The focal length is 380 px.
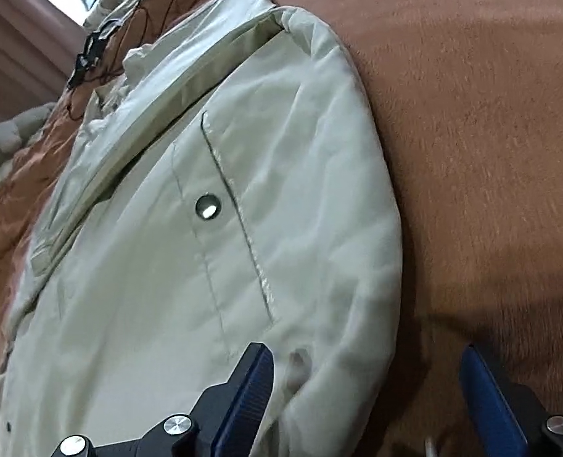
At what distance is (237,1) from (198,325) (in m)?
0.435

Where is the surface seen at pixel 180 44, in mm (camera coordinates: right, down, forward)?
(-176, -295, 553)

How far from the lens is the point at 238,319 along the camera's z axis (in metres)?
0.164

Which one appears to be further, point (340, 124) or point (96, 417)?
point (96, 417)

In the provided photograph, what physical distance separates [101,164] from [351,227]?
0.340 metres

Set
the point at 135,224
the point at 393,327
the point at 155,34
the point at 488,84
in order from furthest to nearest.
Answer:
1. the point at 155,34
2. the point at 135,224
3. the point at 488,84
4. the point at 393,327

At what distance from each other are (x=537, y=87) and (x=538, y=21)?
5.3 cm

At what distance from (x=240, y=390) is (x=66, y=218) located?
431 mm

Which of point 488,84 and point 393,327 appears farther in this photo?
point 488,84

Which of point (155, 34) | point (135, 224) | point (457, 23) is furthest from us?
point (155, 34)

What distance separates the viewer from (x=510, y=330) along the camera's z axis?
0.098 metres

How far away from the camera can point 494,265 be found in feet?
0.364

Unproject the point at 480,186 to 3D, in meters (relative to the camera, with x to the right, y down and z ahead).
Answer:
(0.072, -0.016, 0.126)

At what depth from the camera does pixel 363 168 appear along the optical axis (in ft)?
0.455

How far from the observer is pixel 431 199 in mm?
137

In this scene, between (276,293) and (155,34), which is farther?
(155,34)

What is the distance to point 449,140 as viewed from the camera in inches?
5.63

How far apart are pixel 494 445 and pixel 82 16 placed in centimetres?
197.3

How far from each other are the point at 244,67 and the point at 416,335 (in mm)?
231

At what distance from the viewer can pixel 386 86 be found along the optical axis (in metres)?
0.181

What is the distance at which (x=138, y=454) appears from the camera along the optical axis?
6.6 cm

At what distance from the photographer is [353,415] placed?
10.1 centimetres

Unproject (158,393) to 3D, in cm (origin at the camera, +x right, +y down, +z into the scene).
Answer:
(-6.5, 8.0, 17.1)
